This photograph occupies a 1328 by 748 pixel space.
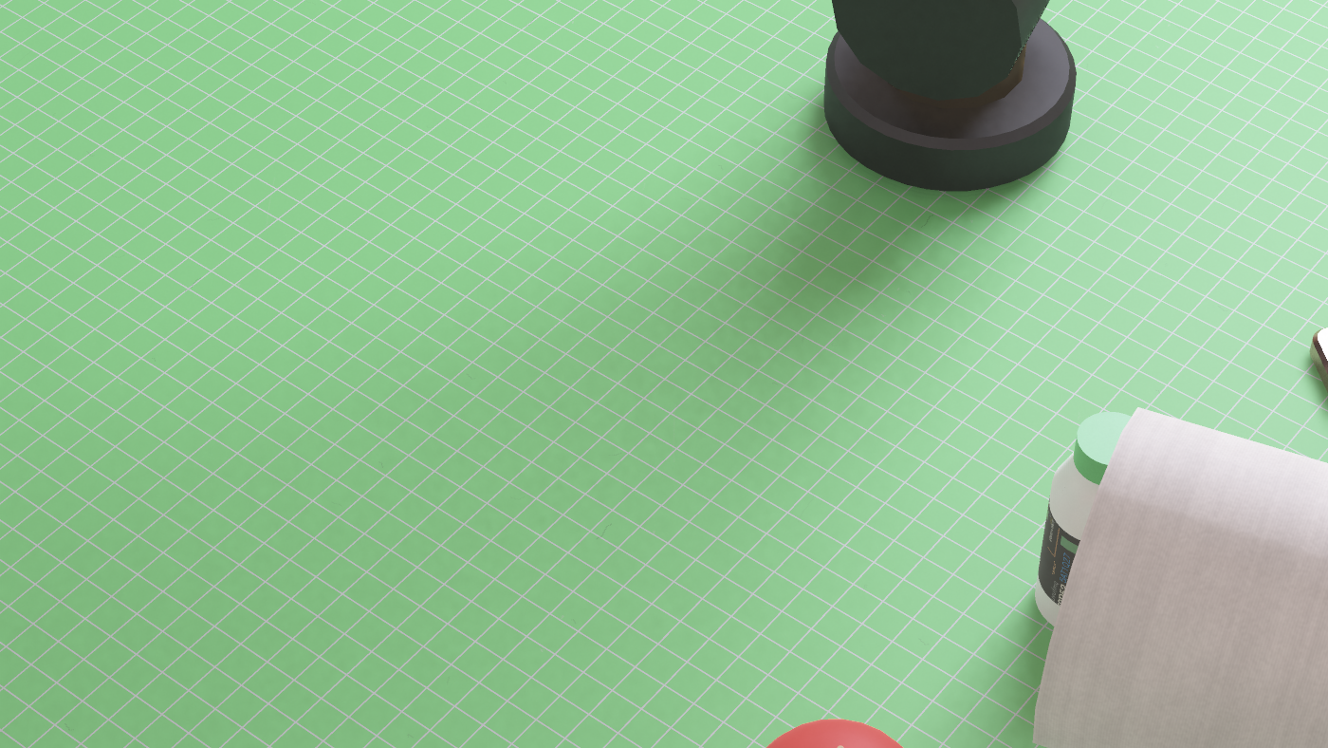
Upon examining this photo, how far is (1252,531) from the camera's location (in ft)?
1.49

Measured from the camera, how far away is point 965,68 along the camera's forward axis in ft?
4.22

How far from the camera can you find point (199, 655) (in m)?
1.14

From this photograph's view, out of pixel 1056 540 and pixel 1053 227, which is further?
pixel 1053 227

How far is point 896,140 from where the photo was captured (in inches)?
52.08

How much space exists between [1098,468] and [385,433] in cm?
33.9

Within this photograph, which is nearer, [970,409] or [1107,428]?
[1107,428]

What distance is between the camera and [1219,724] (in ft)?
1.49

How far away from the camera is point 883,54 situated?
4.276 feet

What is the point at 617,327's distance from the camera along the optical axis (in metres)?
1.27

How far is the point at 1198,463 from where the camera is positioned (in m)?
0.46

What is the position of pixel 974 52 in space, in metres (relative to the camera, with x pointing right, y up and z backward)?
(0.149, 0.154, -1.279)

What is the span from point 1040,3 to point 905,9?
0.213ft

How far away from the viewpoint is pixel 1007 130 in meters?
1.32

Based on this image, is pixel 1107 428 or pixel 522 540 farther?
pixel 522 540

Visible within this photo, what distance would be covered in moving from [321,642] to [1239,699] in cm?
73.9

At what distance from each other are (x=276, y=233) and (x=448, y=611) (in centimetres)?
25.8

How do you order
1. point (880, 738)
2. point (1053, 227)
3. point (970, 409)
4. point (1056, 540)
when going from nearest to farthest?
point (880, 738)
point (1056, 540)
point (970, 409)
point (1053, 227)

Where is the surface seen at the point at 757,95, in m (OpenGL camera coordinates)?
(0.049, 0.145, -1.394)

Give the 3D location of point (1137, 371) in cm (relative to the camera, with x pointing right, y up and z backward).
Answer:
(22.3, 0.1, -125.5)

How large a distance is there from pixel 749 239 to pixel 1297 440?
0.28 meters

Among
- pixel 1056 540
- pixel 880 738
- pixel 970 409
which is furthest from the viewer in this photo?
pixel 970 409

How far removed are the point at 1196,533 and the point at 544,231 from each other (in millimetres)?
886
